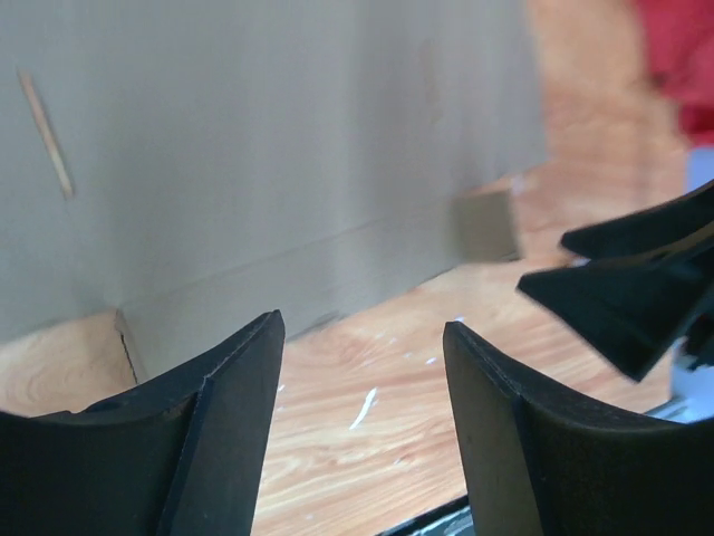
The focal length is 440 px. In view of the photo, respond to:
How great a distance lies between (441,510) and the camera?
392 mm

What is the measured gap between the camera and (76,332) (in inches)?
8.83

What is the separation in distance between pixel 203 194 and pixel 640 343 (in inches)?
9.83

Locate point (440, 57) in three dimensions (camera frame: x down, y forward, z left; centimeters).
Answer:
(-17.0, 34.3, -6.0)

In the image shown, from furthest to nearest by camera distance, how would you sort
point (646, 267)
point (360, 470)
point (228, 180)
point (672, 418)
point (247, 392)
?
point (672, 418), point (360, 470), point (228, 180), point (646, 267), point (247, 392)

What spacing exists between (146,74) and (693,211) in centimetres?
31.4

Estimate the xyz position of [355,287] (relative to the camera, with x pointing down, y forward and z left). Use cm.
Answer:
(1.1, 31.8, 0.6)

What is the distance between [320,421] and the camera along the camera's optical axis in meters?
0.312

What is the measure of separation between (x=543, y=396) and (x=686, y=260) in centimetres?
15.6

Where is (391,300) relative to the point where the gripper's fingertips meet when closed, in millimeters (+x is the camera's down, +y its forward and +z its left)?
(4, 188, -22)

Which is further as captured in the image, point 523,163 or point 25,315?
point 523,163

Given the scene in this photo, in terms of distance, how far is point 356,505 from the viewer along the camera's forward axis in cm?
33.6

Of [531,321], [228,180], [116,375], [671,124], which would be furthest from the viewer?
[671,124]

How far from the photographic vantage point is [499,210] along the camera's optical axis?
0.396 metres

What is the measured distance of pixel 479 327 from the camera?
396mm

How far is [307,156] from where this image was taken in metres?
0.288

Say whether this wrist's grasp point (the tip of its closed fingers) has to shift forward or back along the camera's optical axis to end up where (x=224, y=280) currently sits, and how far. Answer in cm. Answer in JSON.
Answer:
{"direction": "forward", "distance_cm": 11.6}

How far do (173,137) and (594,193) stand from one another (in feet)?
1.433

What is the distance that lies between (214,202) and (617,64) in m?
0.482

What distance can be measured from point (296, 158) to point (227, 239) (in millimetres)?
70

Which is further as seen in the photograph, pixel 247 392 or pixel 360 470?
pixel 360 470

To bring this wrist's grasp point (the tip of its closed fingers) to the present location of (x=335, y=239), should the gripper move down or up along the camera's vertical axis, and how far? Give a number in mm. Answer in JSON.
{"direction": "up", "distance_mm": 41}

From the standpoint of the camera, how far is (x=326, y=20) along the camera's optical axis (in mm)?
287

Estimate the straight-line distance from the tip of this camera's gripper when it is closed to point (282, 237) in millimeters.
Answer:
149

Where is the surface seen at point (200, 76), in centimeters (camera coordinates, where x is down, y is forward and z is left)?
(-11.2, 24.7, 9.4)

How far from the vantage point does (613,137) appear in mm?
496

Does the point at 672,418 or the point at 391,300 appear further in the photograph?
the point at 672,418
